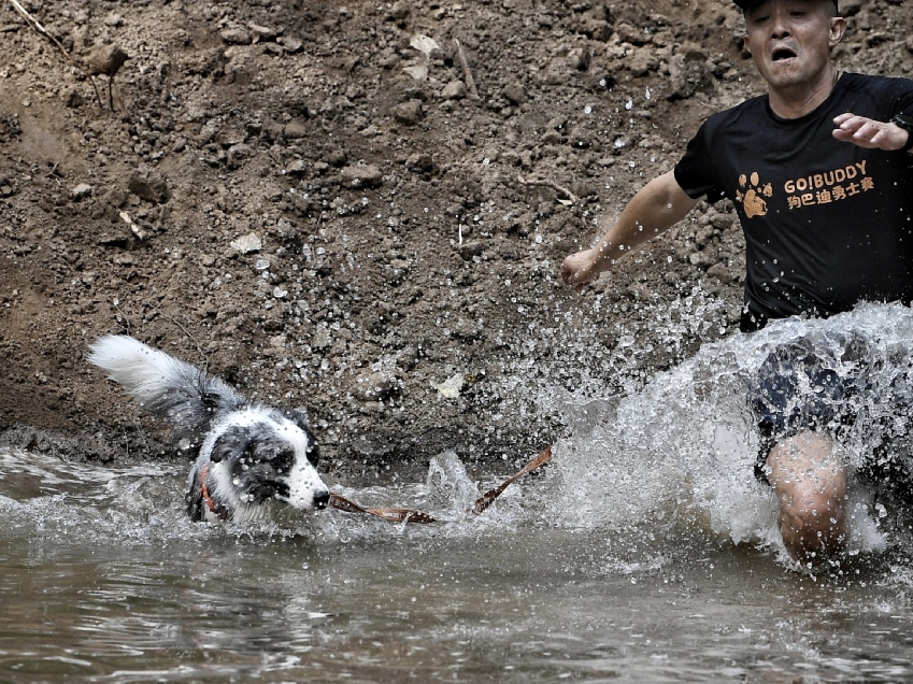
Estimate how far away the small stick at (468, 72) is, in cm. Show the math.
Endpoints: (454, 37), (476, 97)
Physical size ~ 34.5 cm
Size in pixels = sqrt((476 - 454)**2 + (97 - 37)**2) = 64 px
Focal length ~ 2900 px
Depth = focal length * physical size / size in pixels = 2900 * 34.5 / 64 = 1563.3 cm
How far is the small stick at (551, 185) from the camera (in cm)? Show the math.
Endpoints: (521, 176), (575, 204)
Physical size ~ 31.0 cm
Size in pixels = sqrt((575 - 521)**2 + (204 - 176)**2) = 61 px
Depth = focal length * physical size / size in pixels = 2900 * 31.0 / 61 = 1473.8 cm
